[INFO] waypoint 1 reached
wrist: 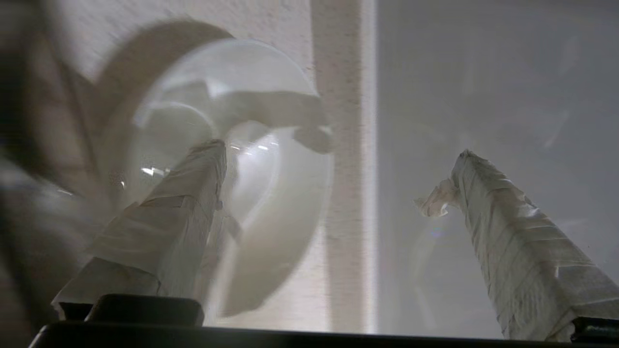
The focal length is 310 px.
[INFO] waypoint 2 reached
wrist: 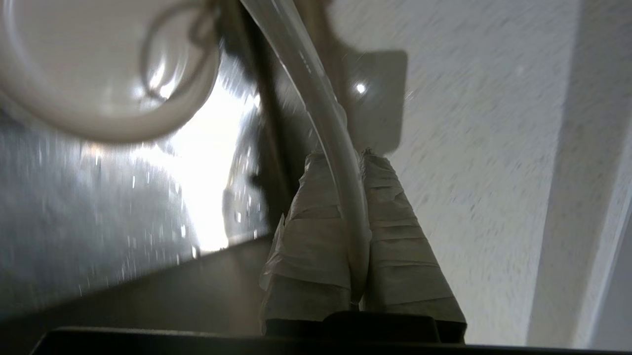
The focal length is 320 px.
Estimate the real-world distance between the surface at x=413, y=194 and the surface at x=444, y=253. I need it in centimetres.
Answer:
5.9 cm.
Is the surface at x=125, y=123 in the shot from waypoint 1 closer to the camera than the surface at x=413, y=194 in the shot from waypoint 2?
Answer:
Yep.
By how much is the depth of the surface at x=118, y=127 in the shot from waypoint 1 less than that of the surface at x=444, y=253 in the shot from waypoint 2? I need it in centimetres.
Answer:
9.9 cm.
